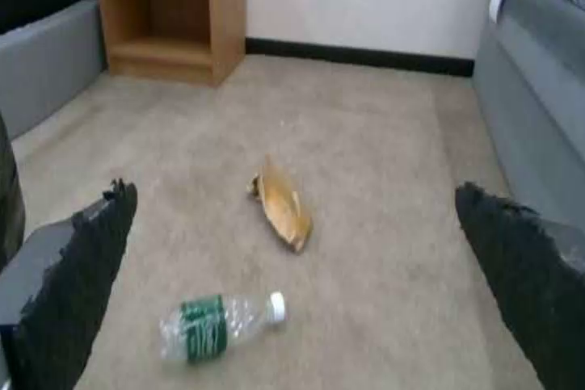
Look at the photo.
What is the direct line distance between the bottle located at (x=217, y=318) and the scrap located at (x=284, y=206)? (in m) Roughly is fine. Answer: It's about 0.26 metres.
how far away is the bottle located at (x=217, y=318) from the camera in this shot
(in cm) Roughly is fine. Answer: Roughly 52 centimetres.
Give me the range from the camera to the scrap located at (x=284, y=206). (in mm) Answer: Around 741 millimetres.
